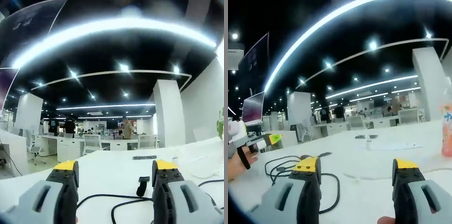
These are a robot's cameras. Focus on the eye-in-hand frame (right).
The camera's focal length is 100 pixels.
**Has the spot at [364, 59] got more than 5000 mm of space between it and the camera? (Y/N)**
N

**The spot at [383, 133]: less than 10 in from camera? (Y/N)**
N

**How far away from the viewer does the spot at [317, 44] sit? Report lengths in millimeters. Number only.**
2180

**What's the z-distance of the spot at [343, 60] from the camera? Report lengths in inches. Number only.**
106.0

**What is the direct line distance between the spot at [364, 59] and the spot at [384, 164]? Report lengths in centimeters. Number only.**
342.2

